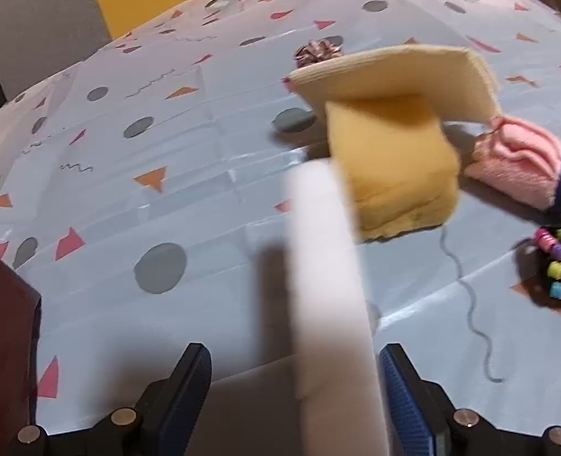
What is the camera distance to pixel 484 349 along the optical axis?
0.115m

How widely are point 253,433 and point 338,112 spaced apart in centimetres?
15.1

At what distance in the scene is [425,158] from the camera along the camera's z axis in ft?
0.451

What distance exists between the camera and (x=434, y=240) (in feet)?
0.505

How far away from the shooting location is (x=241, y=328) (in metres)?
0.143

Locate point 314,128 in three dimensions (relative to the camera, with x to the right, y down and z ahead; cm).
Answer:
(2.2, -6.7, 22.2)

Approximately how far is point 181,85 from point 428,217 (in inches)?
11.03

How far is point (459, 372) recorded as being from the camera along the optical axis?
0.112 metres

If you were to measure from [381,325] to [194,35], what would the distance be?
19.66 inches

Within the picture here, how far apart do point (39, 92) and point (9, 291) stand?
0.520 metres

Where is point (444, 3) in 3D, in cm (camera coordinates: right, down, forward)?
(19.3, -27.8, 31.5)

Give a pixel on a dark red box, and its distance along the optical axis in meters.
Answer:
[0,315], 0.133 meters

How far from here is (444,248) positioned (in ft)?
0.492

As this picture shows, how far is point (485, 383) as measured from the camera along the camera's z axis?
107mm

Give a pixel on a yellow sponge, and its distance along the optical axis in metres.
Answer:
[396, 170], 0.136 metres

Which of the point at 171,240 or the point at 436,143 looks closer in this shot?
the point at 436,143

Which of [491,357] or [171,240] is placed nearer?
[491,357]

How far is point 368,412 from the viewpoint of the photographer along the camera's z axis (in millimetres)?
81

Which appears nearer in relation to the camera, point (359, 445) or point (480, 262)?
point (359, 445)

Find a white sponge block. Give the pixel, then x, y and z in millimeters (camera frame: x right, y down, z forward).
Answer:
(334, 315), at (15, 25, 94)

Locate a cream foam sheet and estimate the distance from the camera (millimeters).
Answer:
(390, 74), 149 millimeters
